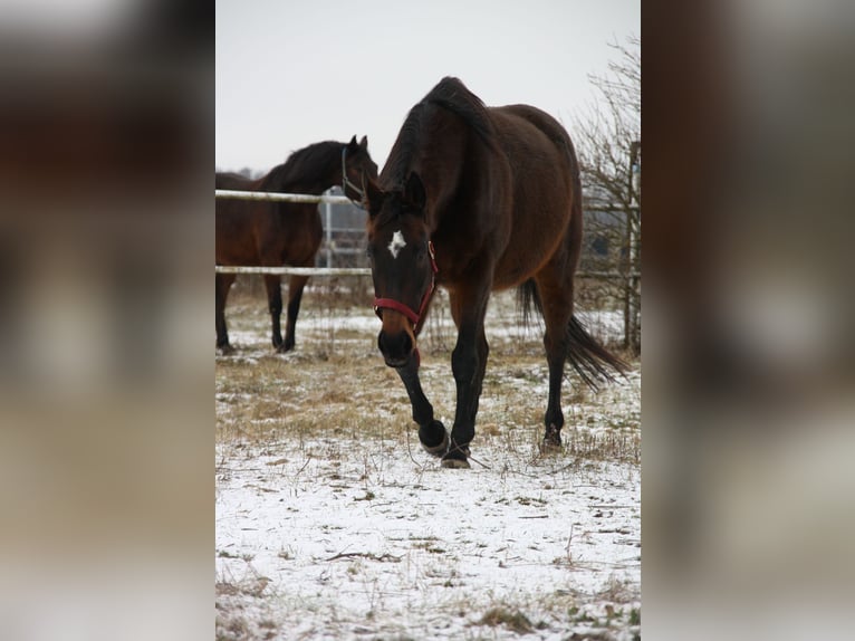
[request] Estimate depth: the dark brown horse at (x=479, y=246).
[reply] approx. 4.73 meters
